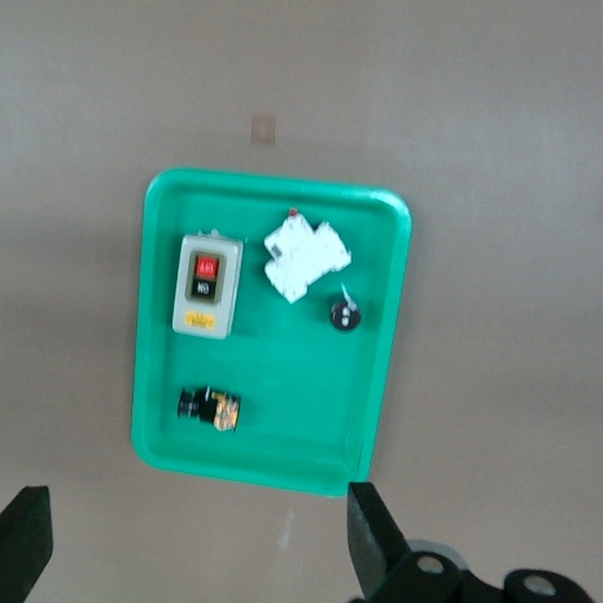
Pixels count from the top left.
The green tray at pixel column 269, row 446 lies ahead of the gripper tips, along the gripper axis, by 0.40 m.
Measured against the claw, the green tray at pixel column 269, row 446 lies right.
